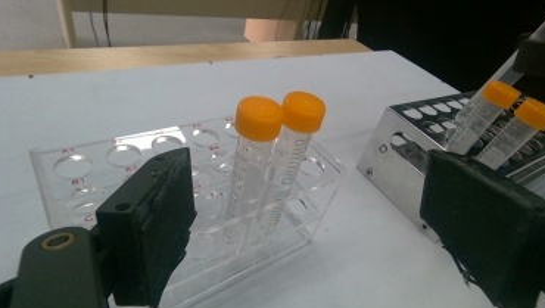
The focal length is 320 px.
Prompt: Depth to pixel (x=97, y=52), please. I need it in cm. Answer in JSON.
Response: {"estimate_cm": 43.1}

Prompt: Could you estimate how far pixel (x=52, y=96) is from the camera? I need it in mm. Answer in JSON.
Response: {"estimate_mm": 308}

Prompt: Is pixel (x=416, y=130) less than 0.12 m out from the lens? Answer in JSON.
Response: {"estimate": false}

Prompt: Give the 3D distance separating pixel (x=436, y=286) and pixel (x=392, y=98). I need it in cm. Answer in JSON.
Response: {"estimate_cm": 30.4}

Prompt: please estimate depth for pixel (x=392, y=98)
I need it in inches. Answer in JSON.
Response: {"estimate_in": 18.6}

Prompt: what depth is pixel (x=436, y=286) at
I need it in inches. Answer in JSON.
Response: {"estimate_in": 9.3}

